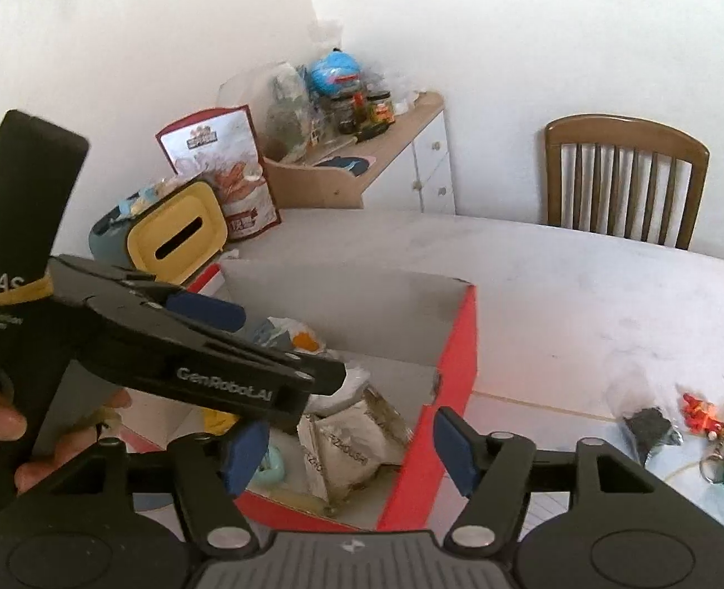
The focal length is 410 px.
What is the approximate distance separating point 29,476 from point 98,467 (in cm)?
10.9

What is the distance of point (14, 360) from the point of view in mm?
111

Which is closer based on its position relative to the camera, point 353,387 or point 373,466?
point 373,466

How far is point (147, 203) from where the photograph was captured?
0.52 meters

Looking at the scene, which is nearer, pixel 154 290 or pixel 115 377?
pixel 115 377

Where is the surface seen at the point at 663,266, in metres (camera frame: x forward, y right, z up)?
(0.435, 0.390, 0.041)

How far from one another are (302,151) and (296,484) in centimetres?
74.2

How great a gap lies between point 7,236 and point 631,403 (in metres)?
0.43

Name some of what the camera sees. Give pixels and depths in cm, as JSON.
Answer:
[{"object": "red trinket", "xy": [701, 410], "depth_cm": 26.8}, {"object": "black packet", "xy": [651, 429], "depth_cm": 26.5}]

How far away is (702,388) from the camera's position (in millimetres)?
296

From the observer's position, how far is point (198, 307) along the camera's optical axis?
226mm

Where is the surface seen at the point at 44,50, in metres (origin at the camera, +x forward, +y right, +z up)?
(0.442, -0.514, 0.411)

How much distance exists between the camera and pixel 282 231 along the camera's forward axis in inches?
27.30

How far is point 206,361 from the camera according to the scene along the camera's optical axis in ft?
0.42

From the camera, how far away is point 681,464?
0.25m

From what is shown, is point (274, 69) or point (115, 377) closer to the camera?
point (115, 377)

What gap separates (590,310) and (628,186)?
0.75 metres

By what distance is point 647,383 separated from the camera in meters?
0.32
